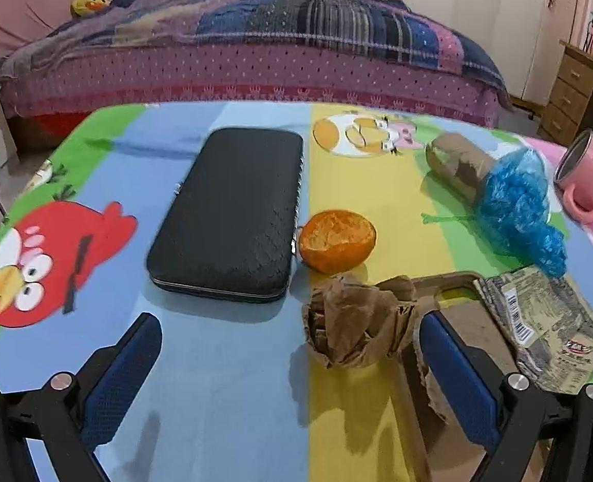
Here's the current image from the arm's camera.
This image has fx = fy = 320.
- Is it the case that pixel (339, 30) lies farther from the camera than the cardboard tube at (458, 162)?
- Yes.
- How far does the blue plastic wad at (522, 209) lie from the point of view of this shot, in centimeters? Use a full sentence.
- From where the picture was taken, the blue plastic wad at (522, 209) is about 17.9 centimeters away.
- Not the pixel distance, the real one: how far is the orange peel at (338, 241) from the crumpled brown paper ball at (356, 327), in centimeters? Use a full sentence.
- The distance of the orange peel at (338, 241) from the crumpled brown paper ball at (356, 327) is about 5.9 centimeters.
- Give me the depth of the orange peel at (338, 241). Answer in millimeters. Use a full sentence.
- The camera is separated from the orange peel at (338, 241) by 167 millimeters.
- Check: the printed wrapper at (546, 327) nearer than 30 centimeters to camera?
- Yes.
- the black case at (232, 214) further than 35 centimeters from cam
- No.
